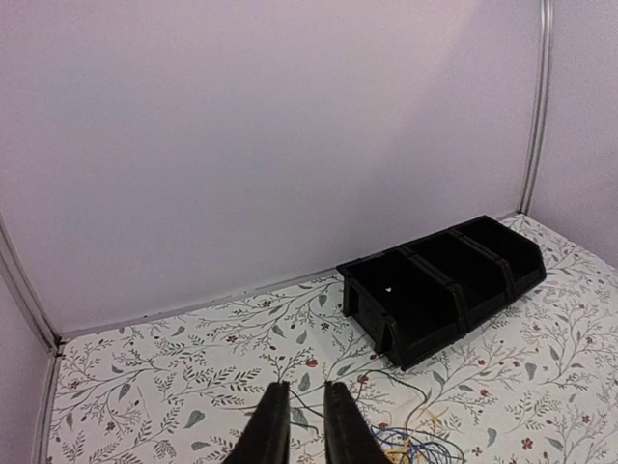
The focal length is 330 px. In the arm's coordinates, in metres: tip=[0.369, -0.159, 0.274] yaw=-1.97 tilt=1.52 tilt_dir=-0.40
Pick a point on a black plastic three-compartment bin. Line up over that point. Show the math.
Black plastic three-compartment bin: pixel (417, 295)
Spot straight below the gripper: below the picture
Error right in the picture: about 0.171 m
Error up in the picture: about 0.327 m
Picture right, in the arm's axes = (cos(yaw), sin(yaw)) = (cos(-1.97), sin(-1.97)) = (-0.389, -0.921)
Picture up, in the arm's axes = (-sin(yaw), cos(yaw)) = (0.921, -0.389)
Move = error right * picture right + error up * picture up = 0.171 * (-0.389, -0.921) + 0.327 * (0.921, -0.389) = (0.235, -0.285) m
Goal = tip + move = (0.369, -0.159) + (0.235, -0.285) = (0.604, -0.444) m
Length of the move = sqrt(0.235^2 + (-0.285)^2) = 0.369 m
Lined up before moving (within 0.02 m)? 0.369 >= 0.02, so no
